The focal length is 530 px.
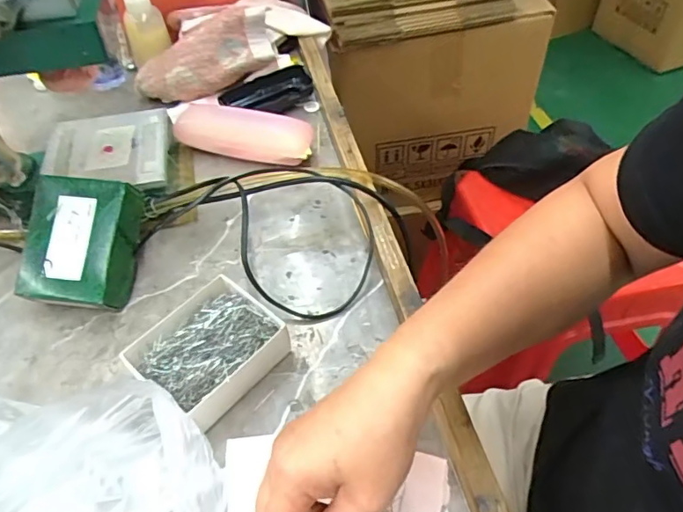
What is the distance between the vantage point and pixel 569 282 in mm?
331

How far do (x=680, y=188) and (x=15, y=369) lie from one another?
48.0cm

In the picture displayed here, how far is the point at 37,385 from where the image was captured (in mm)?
409

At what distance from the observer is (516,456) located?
1.398 ft

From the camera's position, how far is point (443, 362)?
28.7 cm

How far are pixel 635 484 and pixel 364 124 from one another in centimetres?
63.7

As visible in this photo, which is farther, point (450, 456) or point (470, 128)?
point (470, 128)

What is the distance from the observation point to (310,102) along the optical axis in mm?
626

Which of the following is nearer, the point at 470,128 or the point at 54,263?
the point at 54,263

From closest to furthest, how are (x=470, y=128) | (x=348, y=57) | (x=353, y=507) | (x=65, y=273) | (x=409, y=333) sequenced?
(x=353, y=507) → (x=409, y=333) → (x=65, y=273) → (x=348, y=57) → (x=470, y=128)

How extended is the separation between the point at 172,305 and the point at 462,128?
577 mm

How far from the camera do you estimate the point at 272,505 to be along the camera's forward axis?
0.260 meters

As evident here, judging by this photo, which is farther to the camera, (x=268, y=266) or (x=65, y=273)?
(x=268, y=266)

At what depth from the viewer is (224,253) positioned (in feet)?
1.625

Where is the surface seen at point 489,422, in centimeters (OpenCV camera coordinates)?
(12.6, 14.2, 44.6)

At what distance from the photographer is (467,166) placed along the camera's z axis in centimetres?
79.3

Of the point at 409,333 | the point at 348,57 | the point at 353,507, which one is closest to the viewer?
the point at 353,507

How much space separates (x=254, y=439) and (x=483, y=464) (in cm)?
15.9

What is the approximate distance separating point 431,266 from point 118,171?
554 mm

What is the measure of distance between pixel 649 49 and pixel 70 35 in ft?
5.896

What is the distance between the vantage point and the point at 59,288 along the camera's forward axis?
0.425m

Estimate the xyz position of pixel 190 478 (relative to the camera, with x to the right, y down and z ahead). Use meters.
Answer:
(-0.099, 0.146, 0.339)

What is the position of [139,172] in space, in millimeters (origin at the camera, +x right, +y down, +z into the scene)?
(-194, -80, 500)
